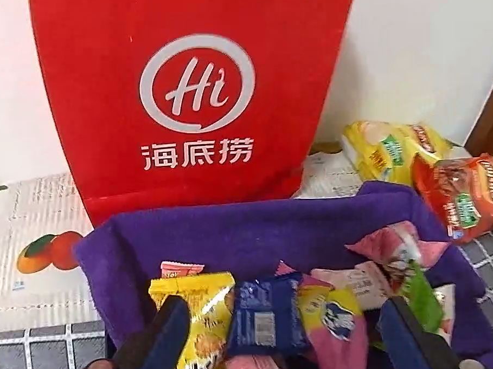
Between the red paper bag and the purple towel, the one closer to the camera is the red paper bag.
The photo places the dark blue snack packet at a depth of 8 in.
